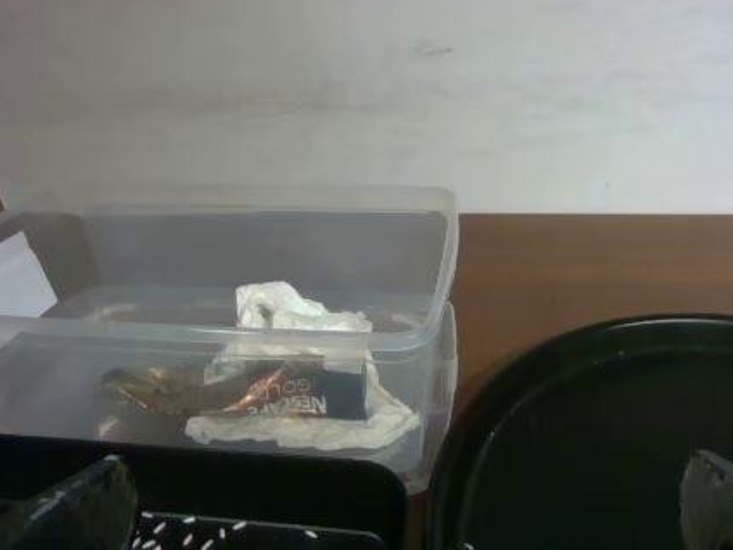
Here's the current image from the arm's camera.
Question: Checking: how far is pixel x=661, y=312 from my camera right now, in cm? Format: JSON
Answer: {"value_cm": 43.1}

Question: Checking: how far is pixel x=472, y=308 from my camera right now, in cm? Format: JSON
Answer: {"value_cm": 45.5}

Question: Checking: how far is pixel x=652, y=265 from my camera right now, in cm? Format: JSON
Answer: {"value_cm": 49.4}

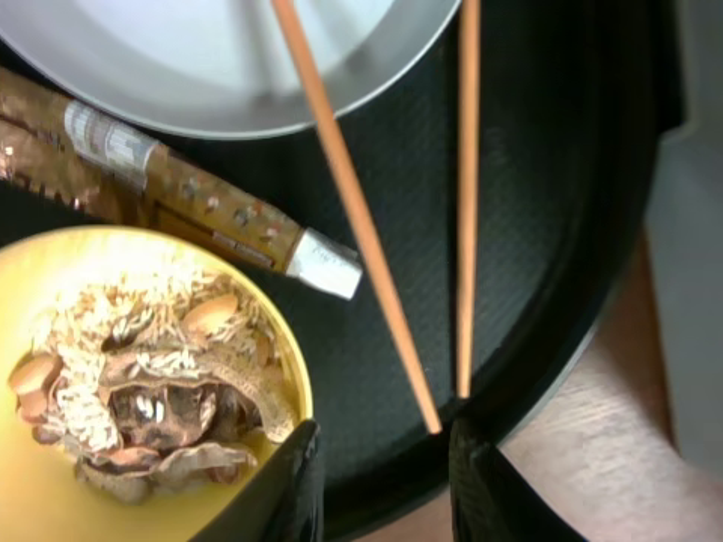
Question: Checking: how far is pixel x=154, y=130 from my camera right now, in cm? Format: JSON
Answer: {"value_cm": 19.5}

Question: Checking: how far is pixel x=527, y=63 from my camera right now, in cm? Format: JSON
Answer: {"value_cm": 20.7}

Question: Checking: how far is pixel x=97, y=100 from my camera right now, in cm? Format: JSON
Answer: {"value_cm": 18.1}

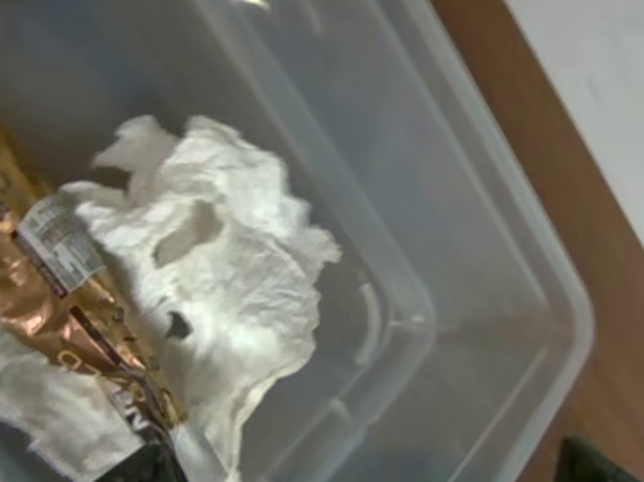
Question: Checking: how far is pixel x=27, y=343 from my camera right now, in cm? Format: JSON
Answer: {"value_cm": 19.6}

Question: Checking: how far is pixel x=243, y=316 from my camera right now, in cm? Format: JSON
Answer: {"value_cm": 21.0}

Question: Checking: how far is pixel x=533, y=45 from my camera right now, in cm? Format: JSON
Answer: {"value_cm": 39.6}

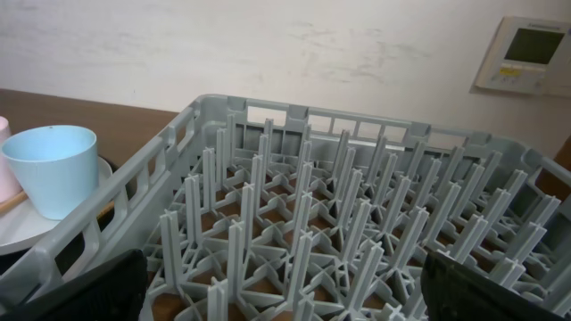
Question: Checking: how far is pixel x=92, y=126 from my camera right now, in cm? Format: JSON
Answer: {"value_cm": 53.7}

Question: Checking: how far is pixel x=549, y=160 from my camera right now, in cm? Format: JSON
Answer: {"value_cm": 38.3}

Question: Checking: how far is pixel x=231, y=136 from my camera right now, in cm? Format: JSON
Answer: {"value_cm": 45.7}

